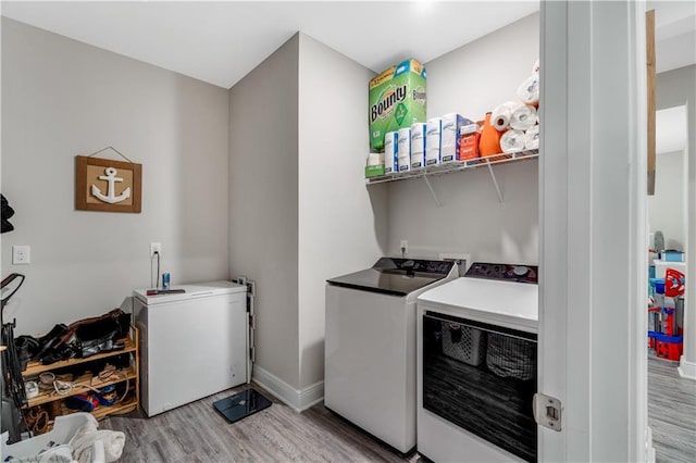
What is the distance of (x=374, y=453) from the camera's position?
172 centimetres

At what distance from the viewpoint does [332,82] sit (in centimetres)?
235

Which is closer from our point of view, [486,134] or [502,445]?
[502,445]

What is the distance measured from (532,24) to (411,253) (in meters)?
1.73

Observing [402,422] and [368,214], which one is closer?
[402,422]

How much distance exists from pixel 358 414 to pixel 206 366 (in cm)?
119

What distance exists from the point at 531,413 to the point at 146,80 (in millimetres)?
3282

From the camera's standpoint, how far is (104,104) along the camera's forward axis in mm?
2307

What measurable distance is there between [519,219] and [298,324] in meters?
1.63

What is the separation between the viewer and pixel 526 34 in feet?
6.42

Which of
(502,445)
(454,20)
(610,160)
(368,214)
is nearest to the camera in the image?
(610,160)

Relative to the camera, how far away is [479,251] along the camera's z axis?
218 centimetres

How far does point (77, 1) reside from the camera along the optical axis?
1836 millimetres

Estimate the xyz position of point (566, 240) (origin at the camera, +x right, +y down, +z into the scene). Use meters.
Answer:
(0.39, 0.02, 0.56)

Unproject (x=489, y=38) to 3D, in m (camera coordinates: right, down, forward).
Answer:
(0.98, -1.33, 2.14)

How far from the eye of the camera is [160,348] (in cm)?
209

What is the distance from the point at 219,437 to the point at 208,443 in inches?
2.7

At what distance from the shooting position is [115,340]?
2.13 m

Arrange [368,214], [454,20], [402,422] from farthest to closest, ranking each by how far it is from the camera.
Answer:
[368,214] → [454,20] → [402,422]

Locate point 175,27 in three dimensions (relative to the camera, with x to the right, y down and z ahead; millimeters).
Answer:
(-1152, -1363, 2080)

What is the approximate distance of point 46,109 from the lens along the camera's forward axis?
6.84ft

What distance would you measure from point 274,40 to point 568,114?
2250 millimetres

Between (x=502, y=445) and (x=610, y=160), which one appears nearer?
(x=610, y=160)
